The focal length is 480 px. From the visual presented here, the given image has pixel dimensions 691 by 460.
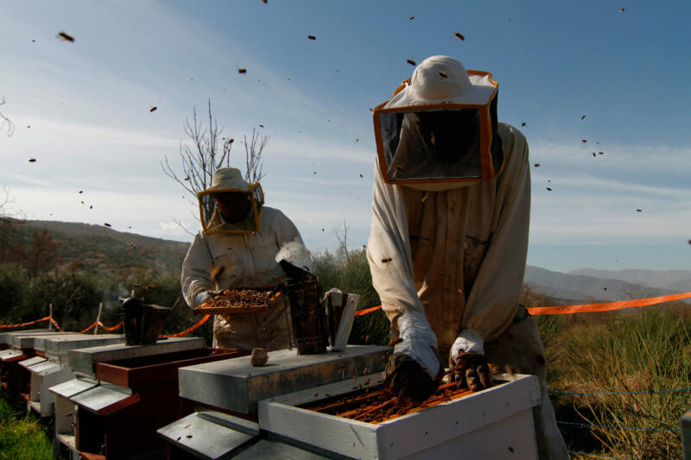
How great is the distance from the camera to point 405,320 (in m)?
1.67

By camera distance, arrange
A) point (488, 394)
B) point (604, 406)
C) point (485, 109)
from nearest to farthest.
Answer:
point (488, 394)
point (485, 109)
point (604, 406)

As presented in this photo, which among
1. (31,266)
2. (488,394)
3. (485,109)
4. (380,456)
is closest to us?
(380,456)

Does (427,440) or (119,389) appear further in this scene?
(119,389)

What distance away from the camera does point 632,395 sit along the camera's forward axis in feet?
12.0

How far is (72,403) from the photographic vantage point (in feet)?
11.4

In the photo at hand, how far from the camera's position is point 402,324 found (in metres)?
1.67

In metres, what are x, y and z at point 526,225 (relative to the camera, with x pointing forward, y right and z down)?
(2.01, 0.75, -0.02)

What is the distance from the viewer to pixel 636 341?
17.4 ft

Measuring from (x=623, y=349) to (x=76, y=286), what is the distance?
14.2 m

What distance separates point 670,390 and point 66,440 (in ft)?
13.6

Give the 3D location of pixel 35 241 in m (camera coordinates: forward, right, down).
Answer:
(26.05, -16.72, 0.61)

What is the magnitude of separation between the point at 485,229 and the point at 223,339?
323 centimetres

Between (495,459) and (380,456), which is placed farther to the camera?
(495,459)

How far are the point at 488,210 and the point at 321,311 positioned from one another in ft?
2.85

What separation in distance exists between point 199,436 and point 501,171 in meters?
1.60

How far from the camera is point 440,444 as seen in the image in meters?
1.26

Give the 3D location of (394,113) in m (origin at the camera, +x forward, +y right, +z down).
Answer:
(2.12, 0.21, -0.51)

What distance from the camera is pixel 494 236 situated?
207cm

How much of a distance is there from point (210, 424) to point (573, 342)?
22.4ft

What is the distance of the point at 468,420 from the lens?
4.33ft

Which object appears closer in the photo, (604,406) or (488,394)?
(488,394)

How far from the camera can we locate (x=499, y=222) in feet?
6.84
